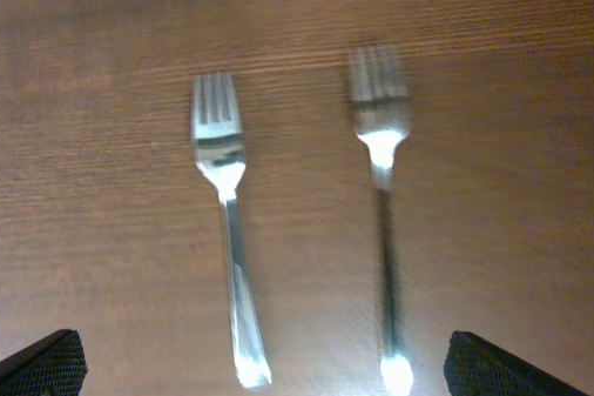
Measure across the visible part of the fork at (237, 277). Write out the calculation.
Actual span ≈ 18.7 cm
Edge pixels: (208, 75), (253, 387)
Span in pixels = √((253 - 208)² + (387 - 75)²) = 315 px
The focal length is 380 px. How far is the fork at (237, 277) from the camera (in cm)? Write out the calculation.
Depth = focal length × actual span / span in pixels = 380 × 18.7 / 315 = 22.6 cm
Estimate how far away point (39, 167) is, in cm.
22.3
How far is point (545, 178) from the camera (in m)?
0.223
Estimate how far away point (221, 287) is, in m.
0.227
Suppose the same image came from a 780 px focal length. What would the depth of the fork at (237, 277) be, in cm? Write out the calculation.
Depth = focal length × actual span / span in pixels = 780 × 18.7 / 315 = 46.3 cm
